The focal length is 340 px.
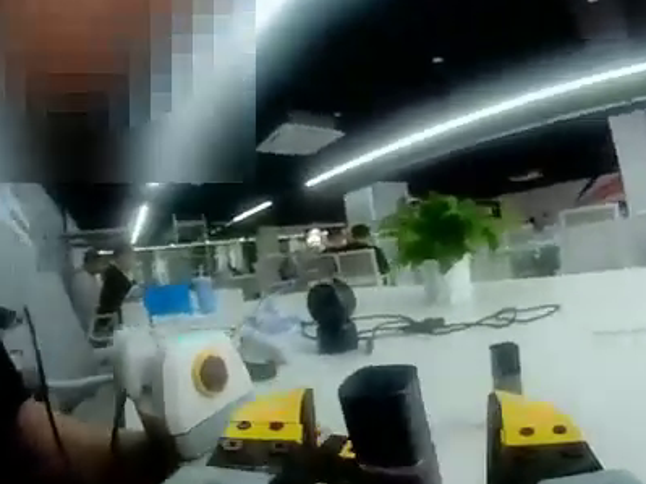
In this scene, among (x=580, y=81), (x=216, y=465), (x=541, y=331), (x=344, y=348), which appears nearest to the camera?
(x=216, y=465)

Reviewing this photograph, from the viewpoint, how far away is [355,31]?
2423mm

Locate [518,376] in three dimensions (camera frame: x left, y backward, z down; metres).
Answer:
(-0.158, -0.238, 0.117)

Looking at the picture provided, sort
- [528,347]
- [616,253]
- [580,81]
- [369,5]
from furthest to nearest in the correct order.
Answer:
1. [580,81]
2. [369,5]
3. [616,253]
4. [528,347]

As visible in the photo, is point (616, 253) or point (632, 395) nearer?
point (632, 395)

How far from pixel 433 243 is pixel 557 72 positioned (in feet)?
10.985

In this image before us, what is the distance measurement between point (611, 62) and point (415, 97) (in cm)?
229.9

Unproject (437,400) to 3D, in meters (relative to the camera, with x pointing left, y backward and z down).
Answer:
(-0.119, -0.340, 0.180)

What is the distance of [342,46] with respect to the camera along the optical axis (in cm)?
261.7

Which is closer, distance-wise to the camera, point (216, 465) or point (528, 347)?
point (216, 465)

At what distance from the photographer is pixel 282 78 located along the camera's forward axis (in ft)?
10.053

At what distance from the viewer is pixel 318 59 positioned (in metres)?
2.784

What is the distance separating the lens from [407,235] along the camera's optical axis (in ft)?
2.947

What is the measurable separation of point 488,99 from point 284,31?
2.470 metres

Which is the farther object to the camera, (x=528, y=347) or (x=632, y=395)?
(x=528, y=347)

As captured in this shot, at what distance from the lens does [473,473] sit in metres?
0.195

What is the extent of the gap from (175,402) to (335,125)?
160.35 inches

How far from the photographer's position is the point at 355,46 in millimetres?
2622

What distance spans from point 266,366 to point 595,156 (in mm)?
5143

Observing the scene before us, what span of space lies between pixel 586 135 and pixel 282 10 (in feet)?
14.466

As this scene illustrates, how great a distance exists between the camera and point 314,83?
10.451 feet

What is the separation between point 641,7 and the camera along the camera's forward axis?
4.629 ft

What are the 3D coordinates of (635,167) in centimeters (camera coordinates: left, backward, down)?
(-386.8, -292.2, -96.4)
